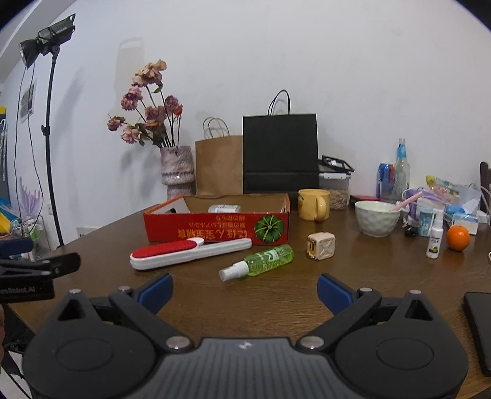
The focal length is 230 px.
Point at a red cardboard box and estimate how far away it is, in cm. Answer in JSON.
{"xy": [214, 230], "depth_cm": 47.8}
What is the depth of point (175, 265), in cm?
39.5
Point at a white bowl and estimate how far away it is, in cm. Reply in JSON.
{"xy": [377, 218], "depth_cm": 45.0}
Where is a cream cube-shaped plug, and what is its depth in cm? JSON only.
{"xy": [321, 246], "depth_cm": 38.6}
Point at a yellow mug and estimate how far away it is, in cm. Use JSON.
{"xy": [314, 203], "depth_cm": 61.3}
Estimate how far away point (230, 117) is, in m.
0.835
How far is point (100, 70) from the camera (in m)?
0.891
